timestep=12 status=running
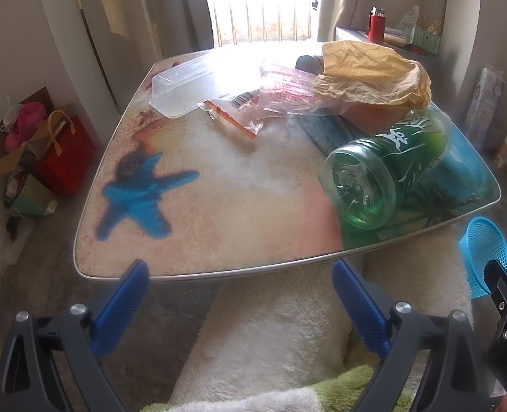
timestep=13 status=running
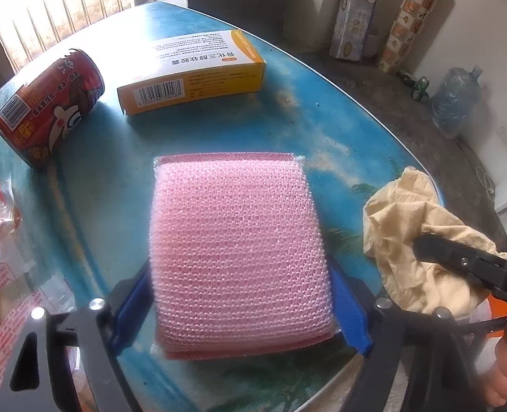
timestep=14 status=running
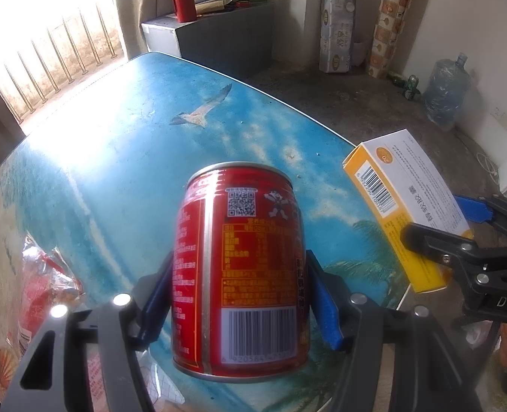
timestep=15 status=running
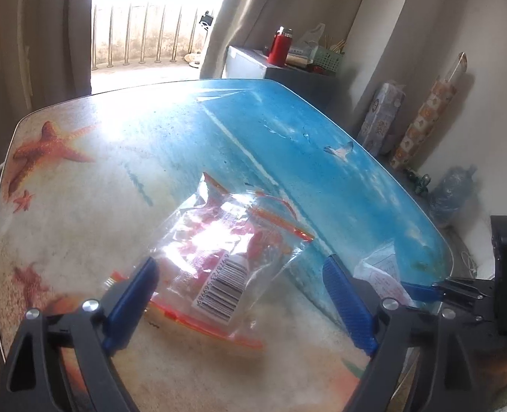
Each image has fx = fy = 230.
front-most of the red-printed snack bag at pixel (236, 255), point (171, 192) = red-printed snack bag at pixel (236, 255)
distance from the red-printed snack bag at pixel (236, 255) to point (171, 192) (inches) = 4.3
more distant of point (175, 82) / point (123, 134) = point (175, 82)
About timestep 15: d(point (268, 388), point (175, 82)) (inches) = 19.3
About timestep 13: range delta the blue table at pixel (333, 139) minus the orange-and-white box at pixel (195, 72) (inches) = 1.1
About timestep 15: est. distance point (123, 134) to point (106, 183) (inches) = 3.5
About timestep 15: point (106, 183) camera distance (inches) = 8.1
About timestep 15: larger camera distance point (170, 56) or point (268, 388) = point (170, 56)
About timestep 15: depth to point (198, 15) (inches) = 58.5
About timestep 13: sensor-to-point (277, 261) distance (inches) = 3.7
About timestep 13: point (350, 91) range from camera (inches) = 37.6
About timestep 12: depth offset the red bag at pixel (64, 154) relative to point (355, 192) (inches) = 25.7
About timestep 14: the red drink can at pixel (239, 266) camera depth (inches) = 3.0
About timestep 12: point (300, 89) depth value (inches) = 9.3
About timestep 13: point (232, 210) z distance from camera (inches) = 4.0
